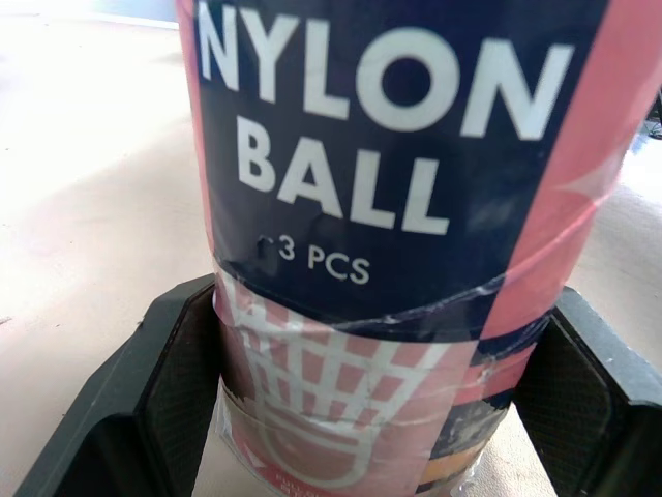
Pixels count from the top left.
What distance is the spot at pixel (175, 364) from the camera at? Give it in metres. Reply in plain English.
The estimated depth of the spot at pixel (175, 364) from the camera is 0.065 metres.
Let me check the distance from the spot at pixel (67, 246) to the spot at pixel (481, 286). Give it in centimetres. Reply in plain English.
The spot at pixel (67, 246) and the spot at pixel (481, 286) are 13.9 centimetres apart.
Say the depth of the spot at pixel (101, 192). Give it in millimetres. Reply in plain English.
Relative to the camera, the spot at pixel (101, 192) sits at a depth of 170 millimetres.
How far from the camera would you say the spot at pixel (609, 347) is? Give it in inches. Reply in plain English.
The camera sees the spot at pixel (609, 347) at a depth of 2.4 inches.
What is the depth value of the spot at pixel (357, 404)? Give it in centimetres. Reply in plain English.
The spot at pixel (357, 404) has a depth from the camera of 6.0 centimetres.
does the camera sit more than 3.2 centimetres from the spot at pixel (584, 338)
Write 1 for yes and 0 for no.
1
